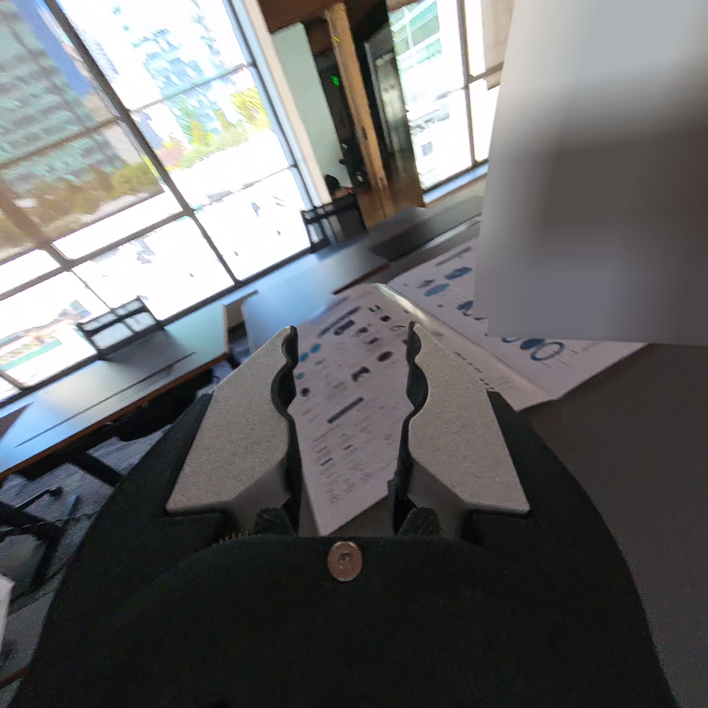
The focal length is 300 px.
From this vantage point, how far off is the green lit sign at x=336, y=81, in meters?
It's roughly 2.661m from the lens.
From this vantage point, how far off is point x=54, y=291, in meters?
It's roughly 2.849m from the lens.
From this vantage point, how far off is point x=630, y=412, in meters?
It's roughly 0.202m from the lens.
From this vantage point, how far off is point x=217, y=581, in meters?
It's roughly 0.048m from the lens.
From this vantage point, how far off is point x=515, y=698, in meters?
It's roughly 0.037m from the lens.
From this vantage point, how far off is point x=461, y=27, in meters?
It's roughly 3.040m from the lens.
